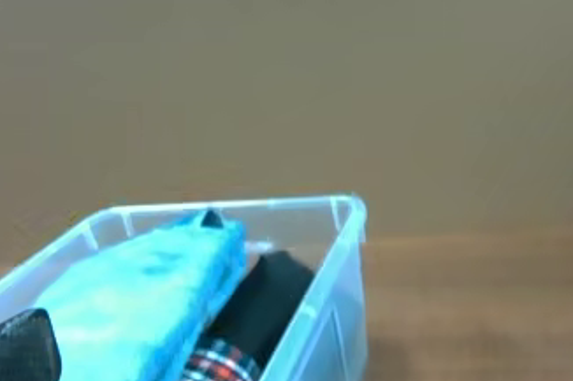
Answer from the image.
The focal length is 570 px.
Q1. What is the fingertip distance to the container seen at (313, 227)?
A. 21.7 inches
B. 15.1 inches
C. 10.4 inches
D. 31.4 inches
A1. B

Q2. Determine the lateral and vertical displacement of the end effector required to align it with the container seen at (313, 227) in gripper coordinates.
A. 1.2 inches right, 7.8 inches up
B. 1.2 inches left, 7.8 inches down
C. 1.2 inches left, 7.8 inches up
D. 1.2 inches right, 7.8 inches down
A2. B

